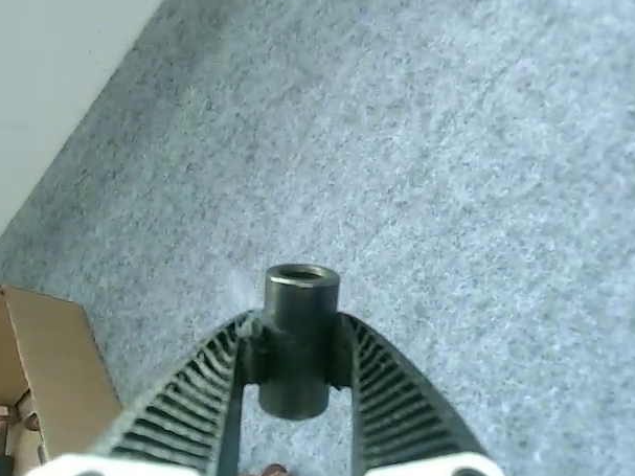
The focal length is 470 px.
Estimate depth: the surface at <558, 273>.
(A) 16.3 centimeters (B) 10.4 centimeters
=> (A) 16.3 centimeters
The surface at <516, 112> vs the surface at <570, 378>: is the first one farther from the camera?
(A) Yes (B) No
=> (A) Yes
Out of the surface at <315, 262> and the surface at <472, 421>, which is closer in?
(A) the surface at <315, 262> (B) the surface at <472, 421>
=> (B) the surface at <472, 421>
